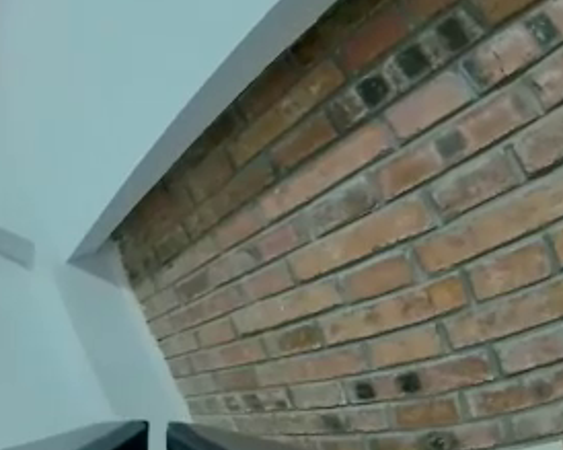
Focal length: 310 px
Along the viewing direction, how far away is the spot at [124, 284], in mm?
770 millimeters from the camera.
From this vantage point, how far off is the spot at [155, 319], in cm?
Somewhere near 74.4 centimeters.
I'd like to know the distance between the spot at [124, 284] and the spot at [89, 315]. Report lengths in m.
I get 0.142 meters.
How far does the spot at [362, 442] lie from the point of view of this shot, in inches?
Its depth is about 20.0 inches.
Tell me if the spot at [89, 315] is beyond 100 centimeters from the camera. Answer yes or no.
No
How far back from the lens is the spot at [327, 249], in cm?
The depth is 51.5 centimeters.
